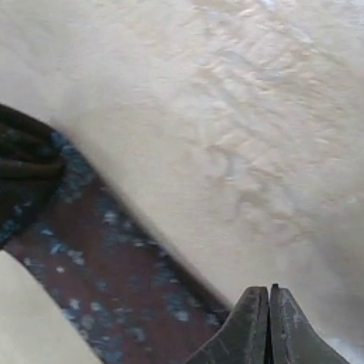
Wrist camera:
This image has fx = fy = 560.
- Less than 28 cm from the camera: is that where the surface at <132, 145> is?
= yes
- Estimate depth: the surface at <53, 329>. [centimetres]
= 25.0
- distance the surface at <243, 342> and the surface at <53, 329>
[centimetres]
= 16.7
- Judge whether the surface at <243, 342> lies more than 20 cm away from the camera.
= no
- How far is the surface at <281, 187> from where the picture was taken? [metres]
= 0.184
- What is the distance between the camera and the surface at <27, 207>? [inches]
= 8.8
